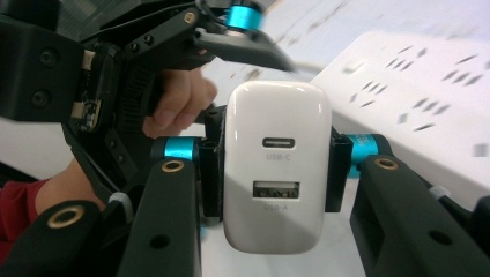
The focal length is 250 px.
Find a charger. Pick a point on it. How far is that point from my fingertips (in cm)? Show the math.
Where the fingertips would meet: at (264, 152), depth ≈ 11.2 cm
Charger: at (277, 126), depth ≈ 8.3 cm
Ahead = object depth - fingertip depth = 8.3 - 11.2 = -2.9 cm
Right of the fingertips ≈ 0.2 cm
Down from the fingertips ≈ -1.0 cm
Total distance = sqrt(ahead^2 + right^2 + down^2) = sqrt((-2.9)^2 + 0.2^2 + (-1.0)^2) = 3.1 cm
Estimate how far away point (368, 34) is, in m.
0.226
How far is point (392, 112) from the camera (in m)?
0.162
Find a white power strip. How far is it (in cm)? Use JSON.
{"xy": [406, 83], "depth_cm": 16.9}
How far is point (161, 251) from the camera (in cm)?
4.8
